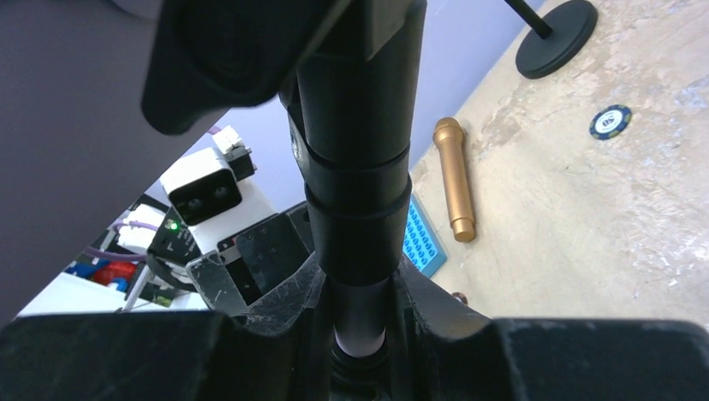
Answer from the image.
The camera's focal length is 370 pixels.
Operator: What's the 3D distance point (172, 194) to point (368, 60)? A rough figure will do.
Robot: 20 cm
Operator: how much further back is point (172, 194) compared to point (330, 89)
A rough figure will do.
Robot: 16 cm
Operator: what is distance of point (453, 82) to the camera
A rough figure will do.
Robot: 70 cm
Operator: How far back from the lens is point (229, 222)? A rough figure will do.
Robot: 26 cm
Operator: Which of these is closer to the viewer: point (586, 205) or point (368, 60)?
Robot: Point (368, 60)
Operator: please estimate depth for point (325, 134)
A rough figure will do.
Robot: 8 cm
Operator: What is the direct line distance between point (229, 222) and point (586, 205)? A rough figure will do.
Robot: 33 cm
